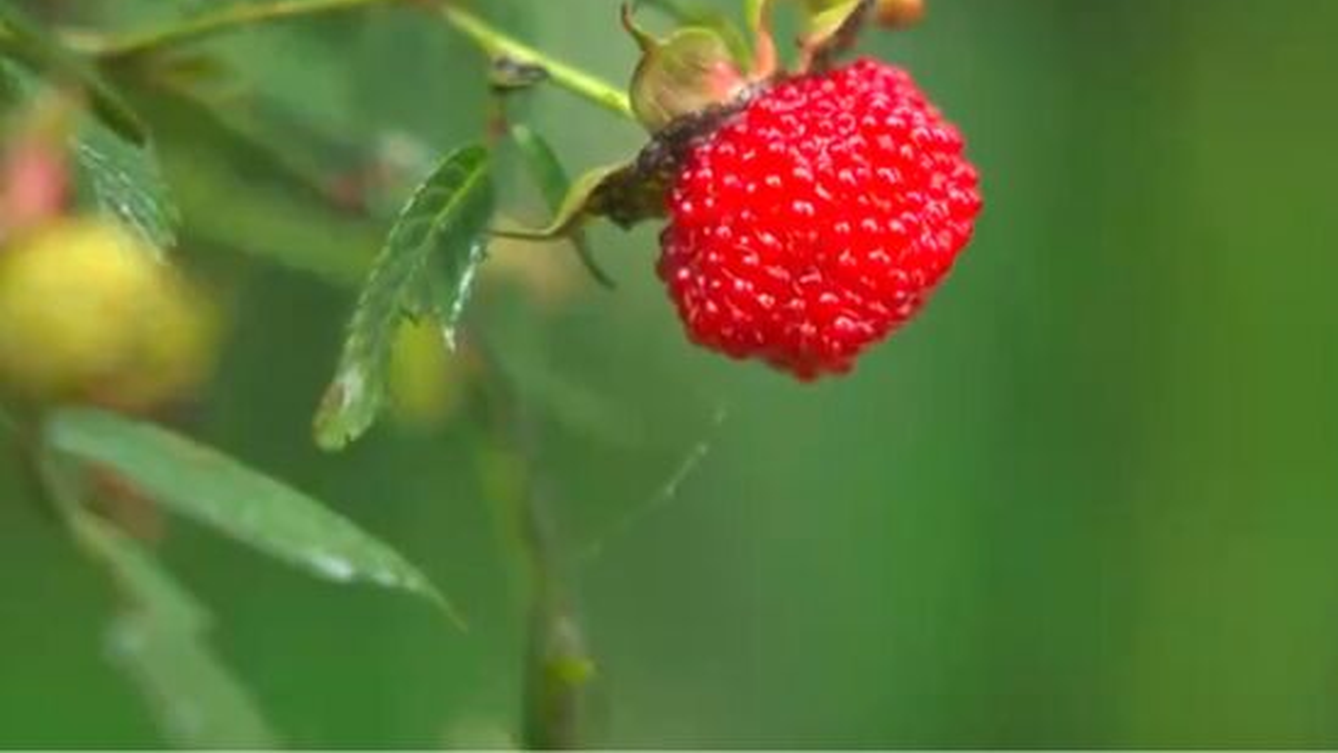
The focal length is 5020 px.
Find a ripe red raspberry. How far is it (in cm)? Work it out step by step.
Location: (817, 220)
Opposite edges: (688, 332), (937, 113)
Size in pixels = √((937 − 688)² + (332 − 113)²) = 332 px
Actual size ≈ 1.9 cm
Depth = focal length × actual size / size in pixels = 5020 × 1.9 / 332 = 28.7 cm
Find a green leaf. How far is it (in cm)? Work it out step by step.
Location: (232, 498)
Opposite edges: (52, 415), (447, 605)
Size in pixels = √((447 − 52)² + (605 − 415)²) = 438 px
Actual size ≈ 2.5 cm
Depth = focal length × actual size / size in pixels = 5020 × 2.5 / 438 = 28.7 cm
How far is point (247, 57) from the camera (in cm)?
33.0
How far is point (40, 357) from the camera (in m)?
0.305
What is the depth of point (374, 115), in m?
0.337
